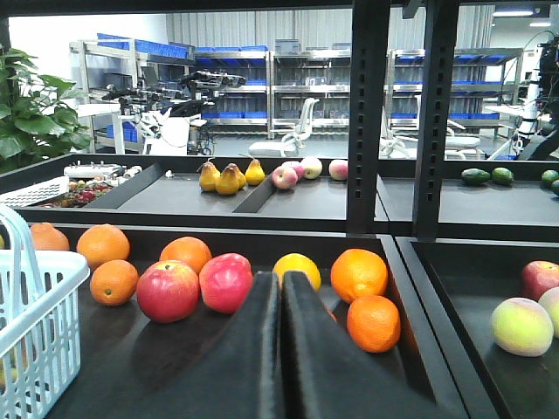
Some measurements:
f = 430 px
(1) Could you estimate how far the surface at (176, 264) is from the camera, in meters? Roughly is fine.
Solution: I'd say 0.68 m.
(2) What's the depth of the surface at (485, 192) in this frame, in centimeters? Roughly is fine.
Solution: That's 137 cm.
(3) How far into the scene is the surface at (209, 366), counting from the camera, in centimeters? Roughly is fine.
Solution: It's 7 cm away.
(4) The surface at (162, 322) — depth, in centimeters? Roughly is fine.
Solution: The camera is 66 cm from the surface at (162, 322).
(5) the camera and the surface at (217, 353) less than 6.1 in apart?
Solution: yes
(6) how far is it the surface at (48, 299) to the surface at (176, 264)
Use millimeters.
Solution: Best guess: 243 mm.
